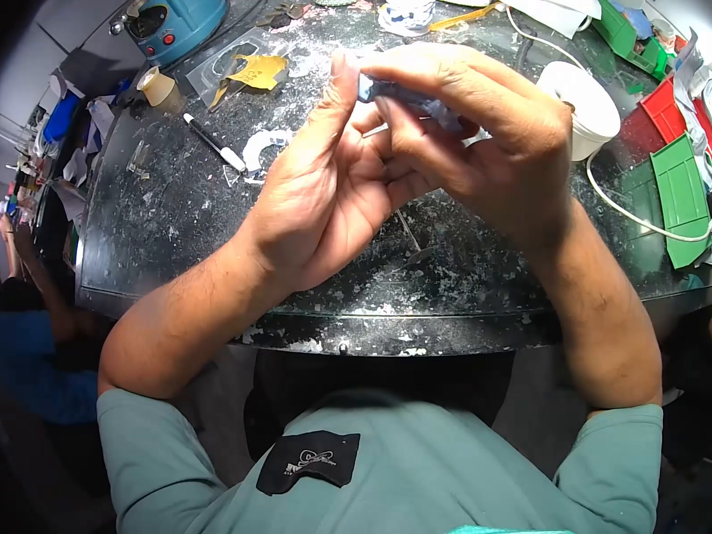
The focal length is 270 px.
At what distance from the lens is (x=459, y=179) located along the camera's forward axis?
0.12 meters

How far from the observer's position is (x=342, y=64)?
0.335 feet

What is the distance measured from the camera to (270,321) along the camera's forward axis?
222 millimetres

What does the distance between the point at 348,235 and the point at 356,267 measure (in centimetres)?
5.3

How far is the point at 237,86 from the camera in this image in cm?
25.1

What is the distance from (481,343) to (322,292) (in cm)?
13.6

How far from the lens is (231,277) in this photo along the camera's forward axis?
0.15 meters

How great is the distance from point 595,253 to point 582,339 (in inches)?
2.78

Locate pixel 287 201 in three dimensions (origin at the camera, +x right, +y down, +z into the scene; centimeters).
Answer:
(-3.3, -3.1, 12.5)

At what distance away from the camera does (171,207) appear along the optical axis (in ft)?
0.80

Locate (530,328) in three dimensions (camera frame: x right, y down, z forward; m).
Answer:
(0.148, 0.054, 0.195)

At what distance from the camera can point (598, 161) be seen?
19.8cm

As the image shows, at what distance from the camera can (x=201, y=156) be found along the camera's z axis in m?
0.25

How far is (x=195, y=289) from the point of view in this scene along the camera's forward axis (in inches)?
6.03

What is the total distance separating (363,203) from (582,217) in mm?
146

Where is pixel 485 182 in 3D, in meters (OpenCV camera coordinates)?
(0.058, -0.039, 0.110)

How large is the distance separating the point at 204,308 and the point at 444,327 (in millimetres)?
176
